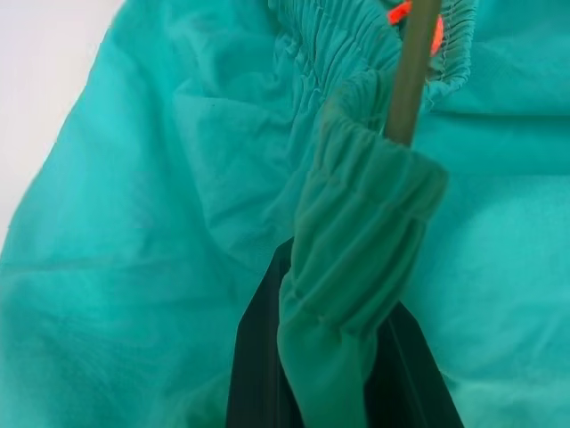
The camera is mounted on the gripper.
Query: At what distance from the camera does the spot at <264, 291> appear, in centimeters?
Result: 7.0
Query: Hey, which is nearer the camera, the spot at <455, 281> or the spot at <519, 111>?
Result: spot at <455, 281>
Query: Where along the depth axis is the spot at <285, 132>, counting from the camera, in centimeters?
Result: 10.9
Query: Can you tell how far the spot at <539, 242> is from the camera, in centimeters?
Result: 9.0
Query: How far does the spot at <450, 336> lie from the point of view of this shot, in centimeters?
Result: 8.6
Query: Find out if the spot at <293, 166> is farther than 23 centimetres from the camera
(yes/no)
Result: No.
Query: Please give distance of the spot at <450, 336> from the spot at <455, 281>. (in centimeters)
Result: 1.4
